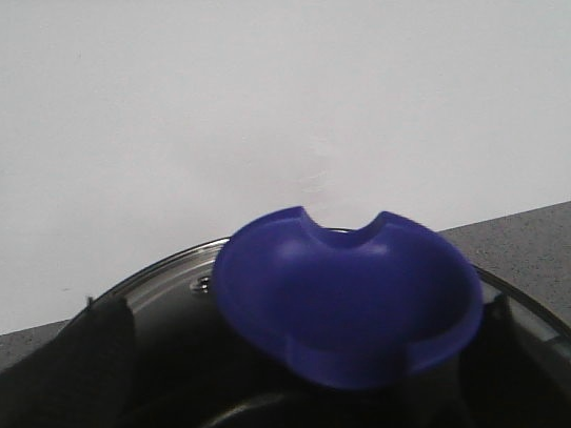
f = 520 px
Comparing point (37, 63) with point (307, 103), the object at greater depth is point (307, 103).
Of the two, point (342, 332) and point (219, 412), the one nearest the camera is point (342, 332).
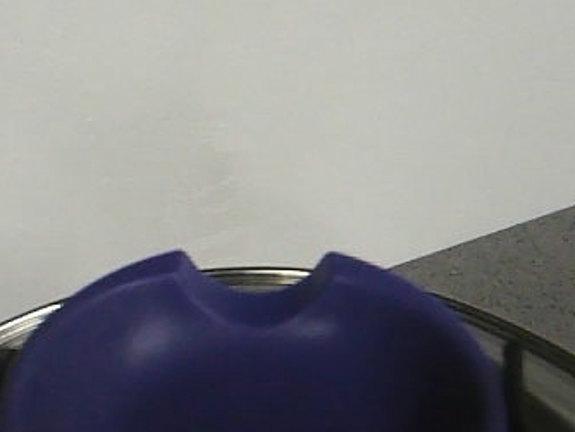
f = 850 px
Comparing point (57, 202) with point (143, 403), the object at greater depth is point (57, 202).
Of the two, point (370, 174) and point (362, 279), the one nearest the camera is point (362, 279).
